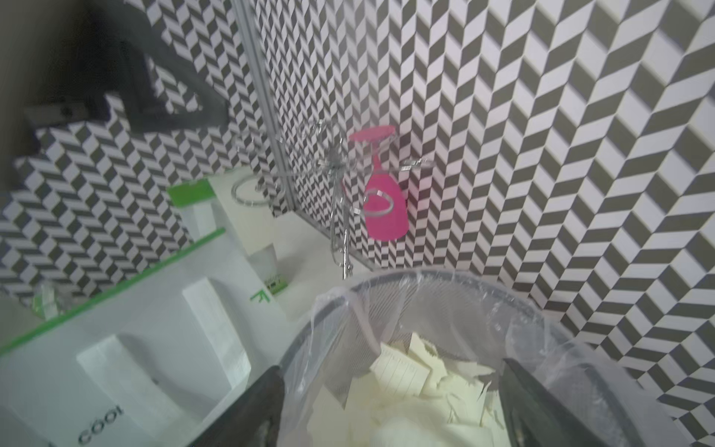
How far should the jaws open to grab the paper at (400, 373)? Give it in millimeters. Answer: Maybe 55mm.
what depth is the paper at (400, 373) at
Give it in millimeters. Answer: 265mm.
